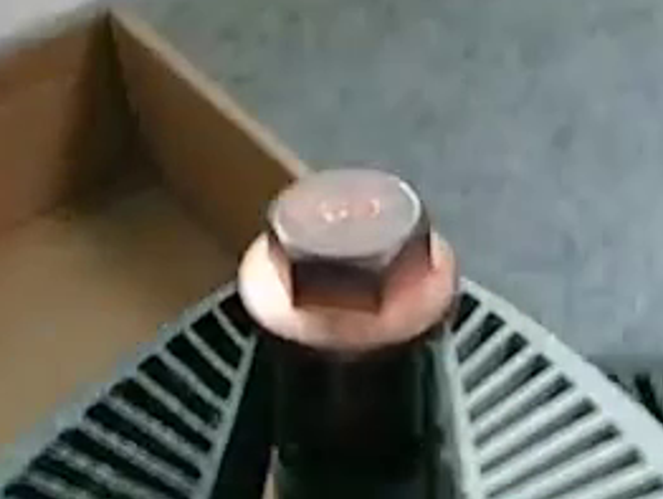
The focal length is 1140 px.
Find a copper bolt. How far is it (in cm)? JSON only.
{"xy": [347, 272], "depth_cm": 10.8}
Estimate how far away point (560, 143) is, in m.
0.397
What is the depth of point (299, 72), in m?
0.449
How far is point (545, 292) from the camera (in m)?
0.340
